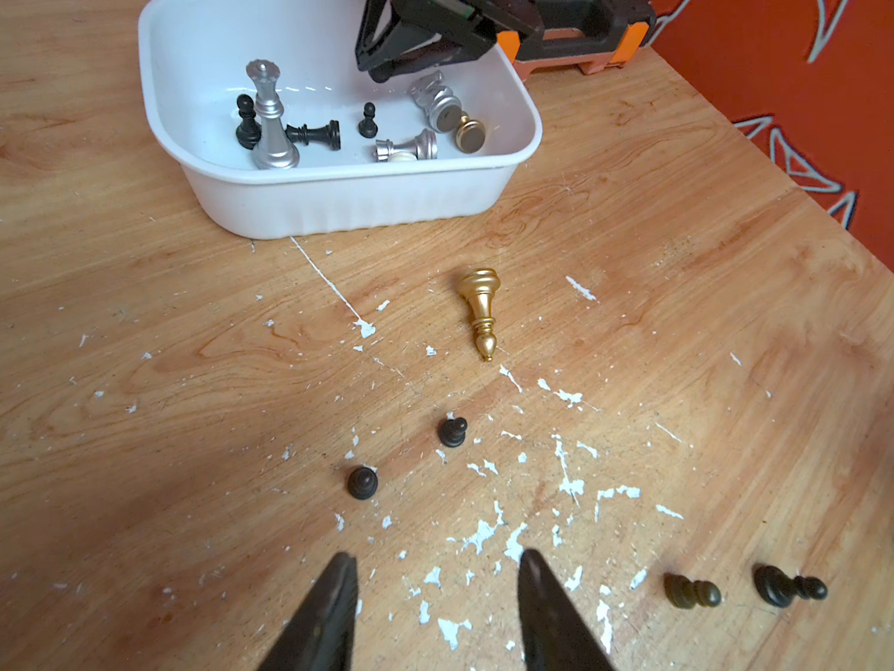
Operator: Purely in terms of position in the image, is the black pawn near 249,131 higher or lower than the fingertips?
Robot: Higher.
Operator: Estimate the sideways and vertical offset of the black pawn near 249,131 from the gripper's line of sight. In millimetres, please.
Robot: left 134, then up 86
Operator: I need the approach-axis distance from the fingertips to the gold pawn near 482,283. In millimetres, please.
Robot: 191
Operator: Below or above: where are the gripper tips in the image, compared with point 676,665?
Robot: Above.
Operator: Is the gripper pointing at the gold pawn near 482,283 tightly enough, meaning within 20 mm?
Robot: No.
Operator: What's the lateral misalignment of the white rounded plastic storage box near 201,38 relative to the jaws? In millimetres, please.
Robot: left 161
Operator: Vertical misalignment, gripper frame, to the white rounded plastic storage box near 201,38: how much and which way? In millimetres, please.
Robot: up 140
